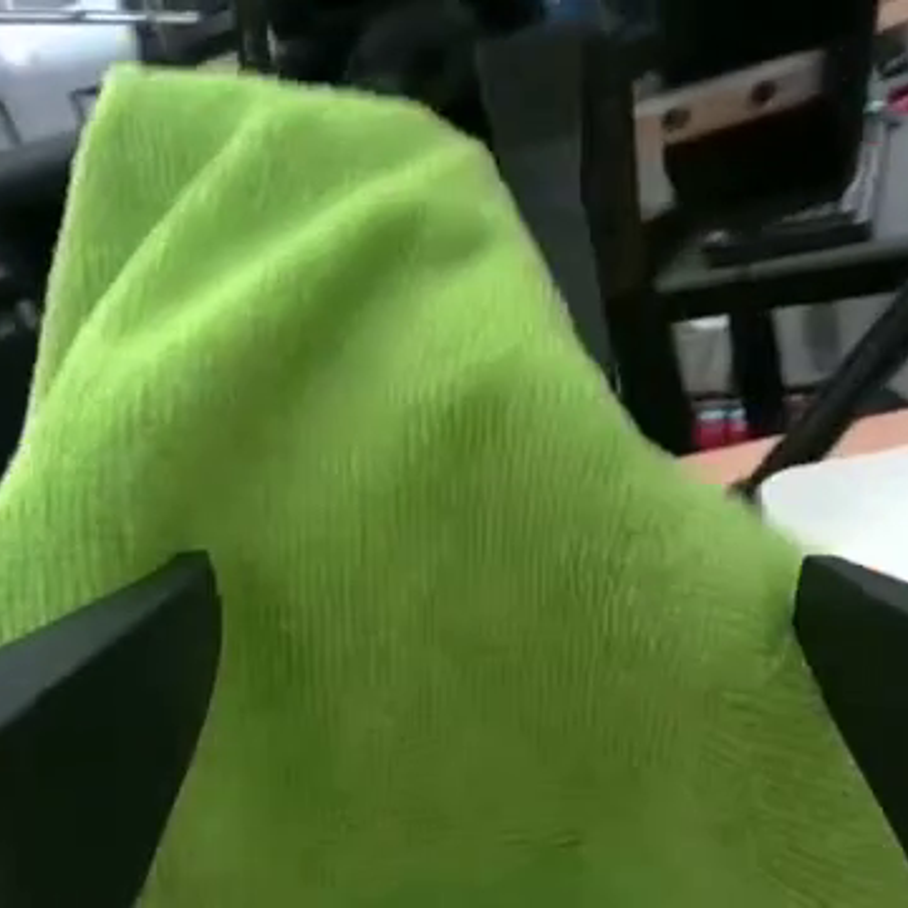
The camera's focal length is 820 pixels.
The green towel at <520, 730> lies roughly 0.6 inches from the fingertips.
